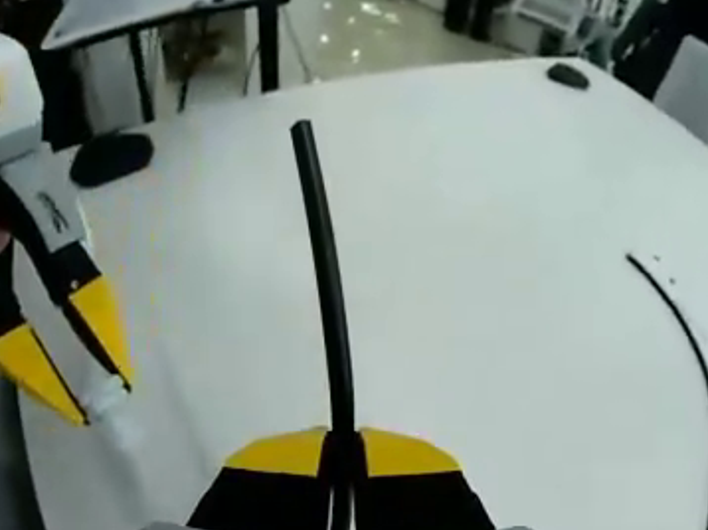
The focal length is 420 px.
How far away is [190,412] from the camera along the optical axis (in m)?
0.25

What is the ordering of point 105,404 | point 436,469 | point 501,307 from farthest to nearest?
point 501,307, point 105,404, point 436,469

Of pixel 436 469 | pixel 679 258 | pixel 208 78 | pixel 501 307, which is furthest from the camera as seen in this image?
pixel 208 78

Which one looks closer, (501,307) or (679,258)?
(501,307)

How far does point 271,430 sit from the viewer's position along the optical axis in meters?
0.25

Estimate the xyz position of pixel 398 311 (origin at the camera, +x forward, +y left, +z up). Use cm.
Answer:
(32.4, -3.5, -3.6)

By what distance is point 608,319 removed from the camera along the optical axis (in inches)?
13.30

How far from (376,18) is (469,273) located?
364.1 centimetres

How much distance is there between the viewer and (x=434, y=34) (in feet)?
10.32

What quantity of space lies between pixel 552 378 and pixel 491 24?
142.11 inches

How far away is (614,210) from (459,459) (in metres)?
0.38

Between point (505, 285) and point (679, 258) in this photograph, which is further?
point (679, 258)

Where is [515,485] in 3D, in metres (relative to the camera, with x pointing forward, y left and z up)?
(0.238, -0.109, -0.149)

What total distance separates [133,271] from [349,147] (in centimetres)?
27.1

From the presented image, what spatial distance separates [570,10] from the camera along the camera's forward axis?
88.57 inches

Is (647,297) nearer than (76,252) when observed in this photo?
No

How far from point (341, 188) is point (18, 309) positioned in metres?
0.32

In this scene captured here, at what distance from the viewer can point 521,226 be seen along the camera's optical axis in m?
0.41

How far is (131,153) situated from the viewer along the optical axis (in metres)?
0.39

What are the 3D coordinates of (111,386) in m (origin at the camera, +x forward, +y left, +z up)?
(0.141, 0.094, -0.050)

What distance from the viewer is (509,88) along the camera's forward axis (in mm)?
649

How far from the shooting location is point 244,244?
349 millimetres

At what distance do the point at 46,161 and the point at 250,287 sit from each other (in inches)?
7.31
